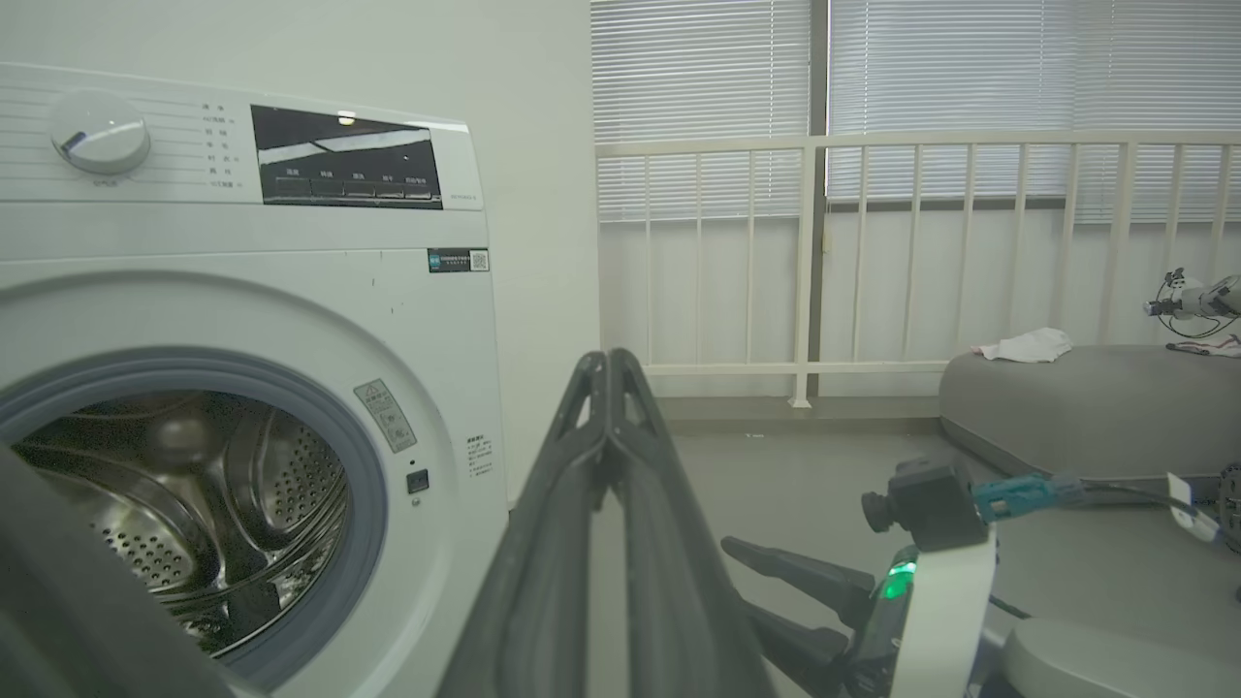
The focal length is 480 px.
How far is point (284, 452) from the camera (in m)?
0.444
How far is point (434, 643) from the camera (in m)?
0.505
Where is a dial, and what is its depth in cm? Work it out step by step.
Location: (101, 142)
Endpoints: (99, 91), (99, 173)
Apparent size = 173 − 91 = 82 px
True size ≈ 5.5 cm
Depth = focal length × true size ÷ apparent size = 480 × 5.5 ÷ 82 = 32.2 cm
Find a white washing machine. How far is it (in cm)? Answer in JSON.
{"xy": [252, 381], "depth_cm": 39.5}
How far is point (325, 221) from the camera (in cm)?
41.1
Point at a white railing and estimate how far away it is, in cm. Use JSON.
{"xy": [1127, 139], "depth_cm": 148.1}
